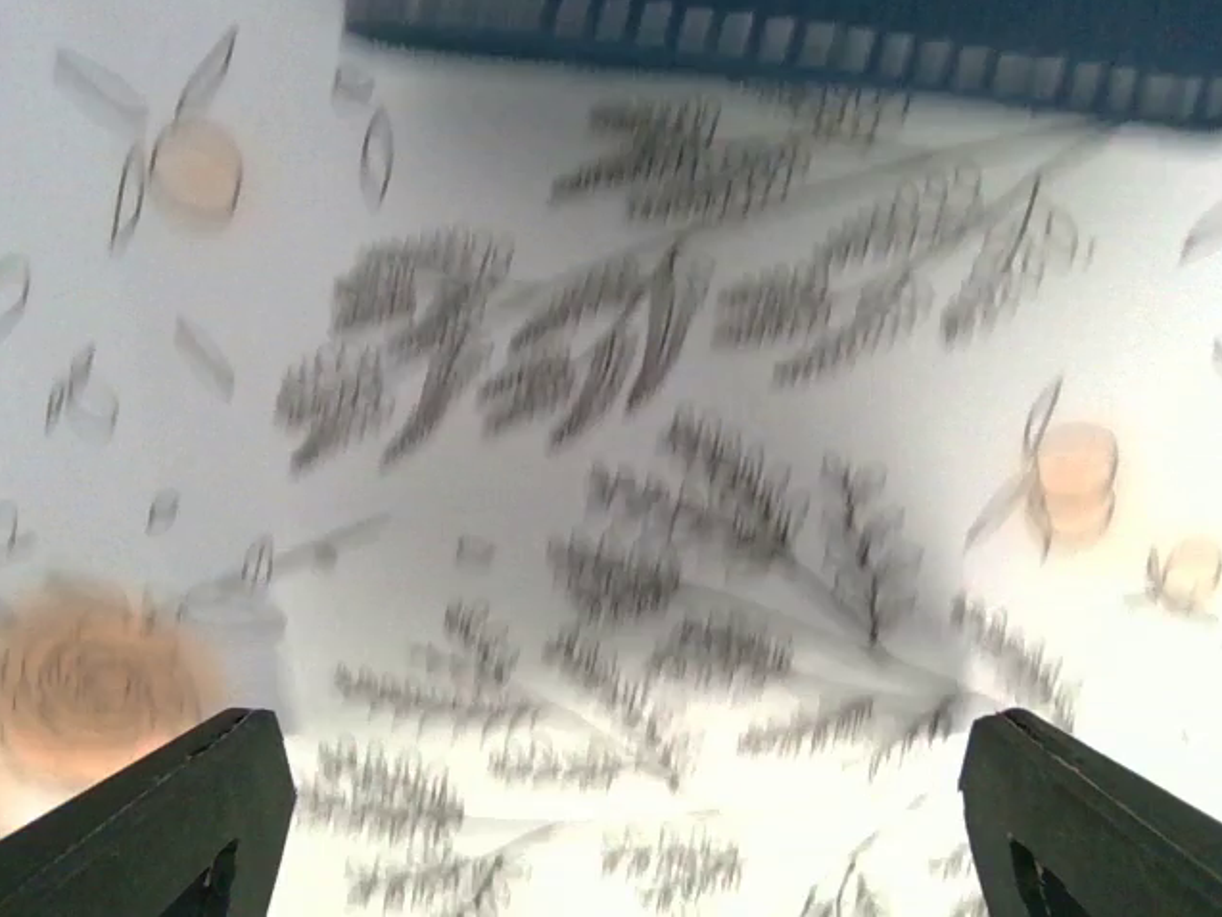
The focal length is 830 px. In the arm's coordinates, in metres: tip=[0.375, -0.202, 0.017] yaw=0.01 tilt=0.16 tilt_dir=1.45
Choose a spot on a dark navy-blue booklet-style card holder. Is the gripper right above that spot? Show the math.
Dark navy-blue booklet-style card holder: pixel (1176, 62)
Going straight down, the gripper lands at: (628, 716)
Offset right in the image ~ 0.055 m
Offset up in the image ~ 0.072 m
Image right, in the arm's axes = (cos(yaw), sin(yaw)) = (cos(0.01), sin(0.01)) = (1.000, 0.010)
Image up, in the arm's axes = (-sin(yaw), cos(yaw)) = (-0.010, 1.000)
Move = offset right * image right + offset up * image up = 0.055 * (1.000, 0.010) + 0.072 * (-0.010, 1.000) = (0.054, 0.073) m
Target = tip + move = (0.375, -0.202) + (0.054, 0.073) = (0.429, -0.129) m
Distance to move = sqrt(0.054**2 + 0.073**2) = 0.091 m
Lined up (within 0.02 m)? 0.091 >= 0.02, so no
